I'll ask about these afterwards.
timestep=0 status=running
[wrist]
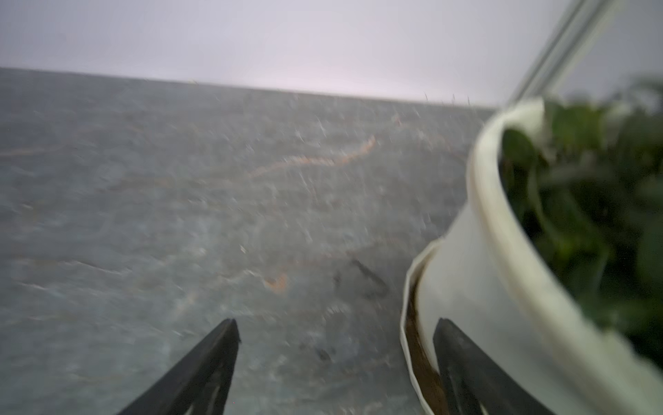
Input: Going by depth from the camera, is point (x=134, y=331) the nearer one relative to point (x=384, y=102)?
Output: yes
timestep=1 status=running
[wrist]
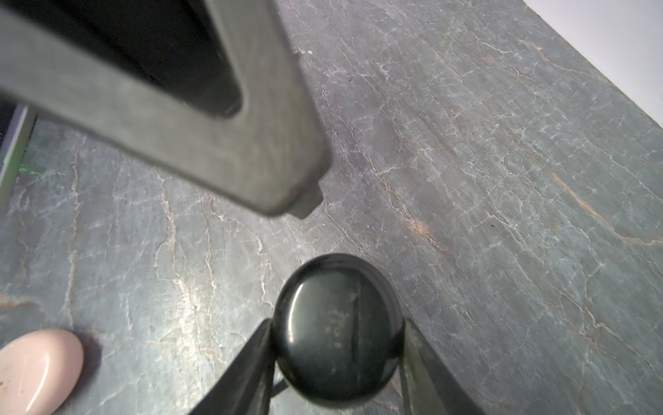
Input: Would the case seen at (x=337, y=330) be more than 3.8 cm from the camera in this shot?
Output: yes
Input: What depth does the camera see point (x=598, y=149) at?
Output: 27.0 cm
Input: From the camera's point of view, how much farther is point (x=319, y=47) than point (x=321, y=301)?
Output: 23.5 cm
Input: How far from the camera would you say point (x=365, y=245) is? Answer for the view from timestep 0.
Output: 23.0 cm
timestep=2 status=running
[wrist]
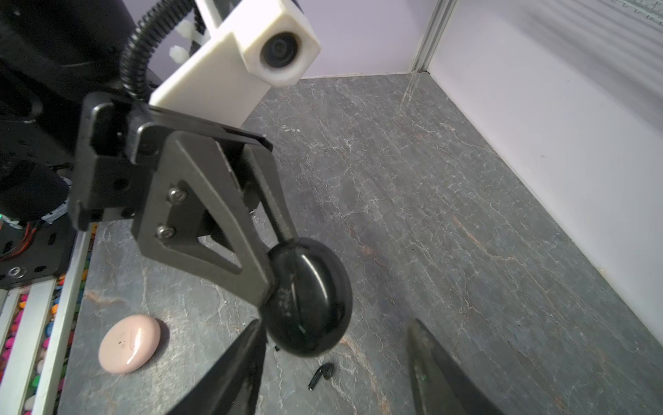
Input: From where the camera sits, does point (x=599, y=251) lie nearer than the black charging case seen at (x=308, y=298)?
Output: no
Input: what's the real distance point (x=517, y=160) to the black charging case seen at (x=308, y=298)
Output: 57.0 cm
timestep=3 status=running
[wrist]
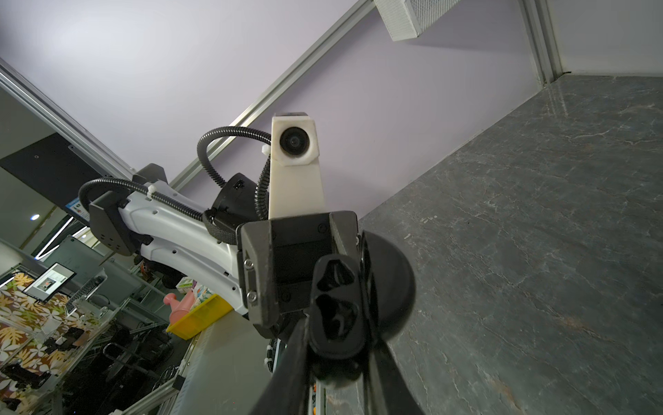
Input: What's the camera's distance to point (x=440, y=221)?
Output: 46.8 cm
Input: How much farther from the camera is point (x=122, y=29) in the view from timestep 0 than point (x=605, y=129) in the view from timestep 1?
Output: 8.7 cm
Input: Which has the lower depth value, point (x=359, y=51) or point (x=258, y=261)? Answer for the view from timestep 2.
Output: point (x=258, y=261)
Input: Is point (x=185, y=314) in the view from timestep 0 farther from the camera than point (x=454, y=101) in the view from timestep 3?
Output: no
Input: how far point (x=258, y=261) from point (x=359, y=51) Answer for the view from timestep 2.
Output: 62.8 cm
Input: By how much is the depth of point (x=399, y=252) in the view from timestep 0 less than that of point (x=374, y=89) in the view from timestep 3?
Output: 35.0 cm
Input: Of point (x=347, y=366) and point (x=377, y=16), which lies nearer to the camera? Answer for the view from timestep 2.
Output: point (x=347, y=366)
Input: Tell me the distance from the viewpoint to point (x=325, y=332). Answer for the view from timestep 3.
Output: 7.8 cm
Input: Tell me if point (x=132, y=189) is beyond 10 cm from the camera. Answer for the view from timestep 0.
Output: yes
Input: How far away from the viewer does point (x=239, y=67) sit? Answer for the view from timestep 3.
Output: 54.9 cm
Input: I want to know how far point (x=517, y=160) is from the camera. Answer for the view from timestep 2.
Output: 49.1 cm
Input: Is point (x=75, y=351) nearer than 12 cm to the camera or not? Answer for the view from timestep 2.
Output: no
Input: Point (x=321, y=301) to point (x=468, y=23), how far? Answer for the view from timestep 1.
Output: 46.6 cm
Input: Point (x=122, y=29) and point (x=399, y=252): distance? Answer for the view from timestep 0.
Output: 52.6 cm
